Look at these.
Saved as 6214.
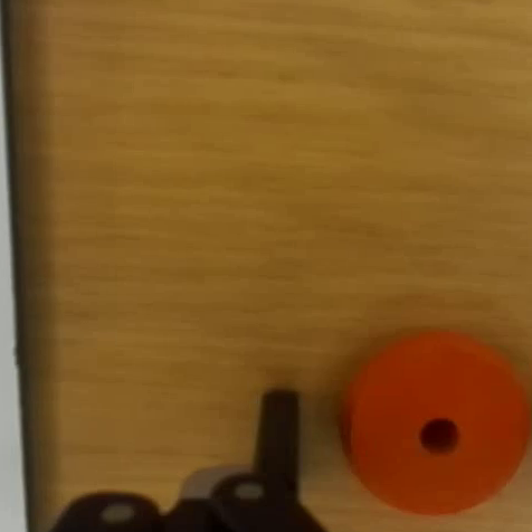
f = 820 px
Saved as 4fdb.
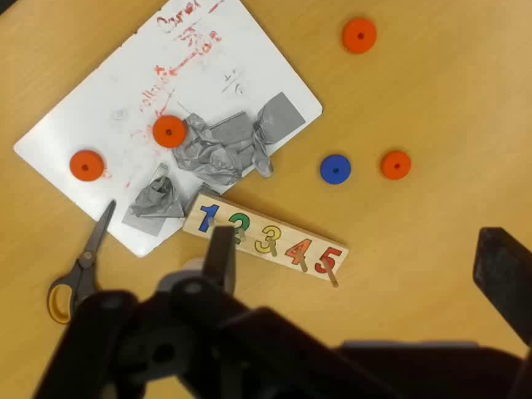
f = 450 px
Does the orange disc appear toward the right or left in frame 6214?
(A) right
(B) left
A
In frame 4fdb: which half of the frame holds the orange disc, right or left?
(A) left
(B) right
A
